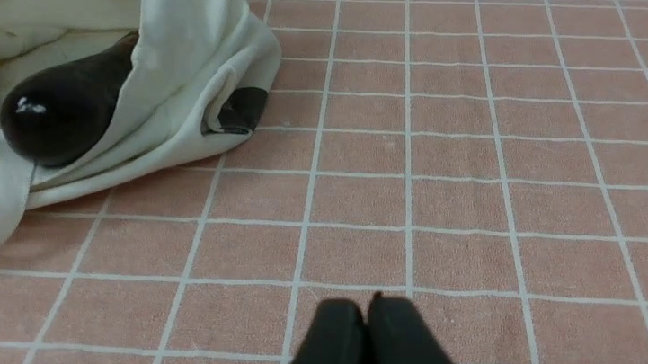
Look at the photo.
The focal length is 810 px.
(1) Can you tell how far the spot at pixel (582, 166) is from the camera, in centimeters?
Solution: The camera is 43.3 centimeters from the spot at pixel (582, 166).
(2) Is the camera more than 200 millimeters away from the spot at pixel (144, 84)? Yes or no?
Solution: Yes
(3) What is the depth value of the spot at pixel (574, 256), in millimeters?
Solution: 380 millimeters.
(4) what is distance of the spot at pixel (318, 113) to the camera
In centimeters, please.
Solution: Roughly 46.6 centimeters.
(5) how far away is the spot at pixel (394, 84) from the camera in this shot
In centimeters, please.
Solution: I'd say 49.3 centimeters.
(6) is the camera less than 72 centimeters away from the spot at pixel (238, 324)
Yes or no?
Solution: Yes
